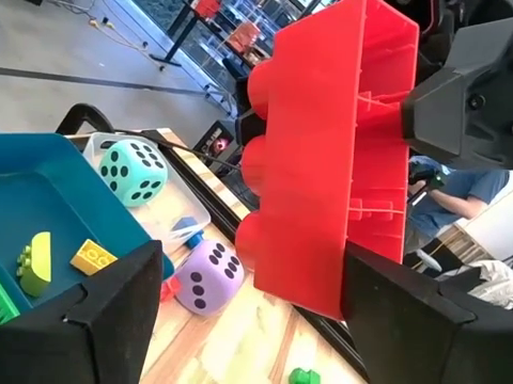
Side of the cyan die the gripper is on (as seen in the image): right
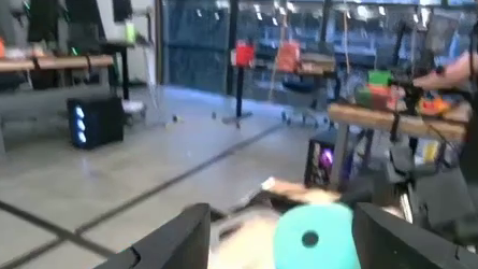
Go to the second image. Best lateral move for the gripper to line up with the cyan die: right.
